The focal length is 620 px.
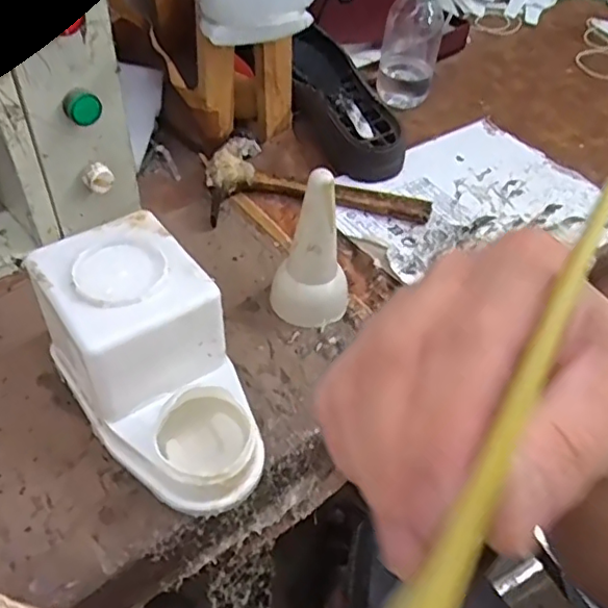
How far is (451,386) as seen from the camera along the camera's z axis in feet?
0.419

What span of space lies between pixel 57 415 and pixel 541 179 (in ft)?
1.865

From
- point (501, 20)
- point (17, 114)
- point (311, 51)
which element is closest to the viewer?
point (17, 114)

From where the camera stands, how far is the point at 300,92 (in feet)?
2.400

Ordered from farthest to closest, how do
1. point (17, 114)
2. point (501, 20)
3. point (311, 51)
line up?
1. point (501, 20)
2. point (311, 51)
3. point (17, 114)

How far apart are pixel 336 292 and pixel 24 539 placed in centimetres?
30.5

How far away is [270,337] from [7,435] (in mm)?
218

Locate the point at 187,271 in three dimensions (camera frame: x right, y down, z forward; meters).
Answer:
(-0.081, -0.023, 0.434)

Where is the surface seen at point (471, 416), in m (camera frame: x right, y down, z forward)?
(0.033, 0.022, 0.124)

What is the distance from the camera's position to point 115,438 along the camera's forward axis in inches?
17.33

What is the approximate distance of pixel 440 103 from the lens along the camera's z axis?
0.825m

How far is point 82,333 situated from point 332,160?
40.9 centimetres

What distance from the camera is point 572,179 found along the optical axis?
2.355 feet

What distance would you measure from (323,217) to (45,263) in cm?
21.0

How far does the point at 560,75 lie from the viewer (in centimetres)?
92.6

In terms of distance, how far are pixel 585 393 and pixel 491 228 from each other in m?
0.541

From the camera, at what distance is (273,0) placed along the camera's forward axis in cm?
61.5

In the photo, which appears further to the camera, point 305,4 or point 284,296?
point 305,4

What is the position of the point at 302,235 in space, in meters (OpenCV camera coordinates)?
(-0.001, -0.056, 0.512)

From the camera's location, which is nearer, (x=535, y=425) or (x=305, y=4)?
(x=535, y=425)

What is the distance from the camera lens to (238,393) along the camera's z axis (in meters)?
0.488

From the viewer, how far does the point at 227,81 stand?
66.7cm

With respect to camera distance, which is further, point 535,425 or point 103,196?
point 103,196
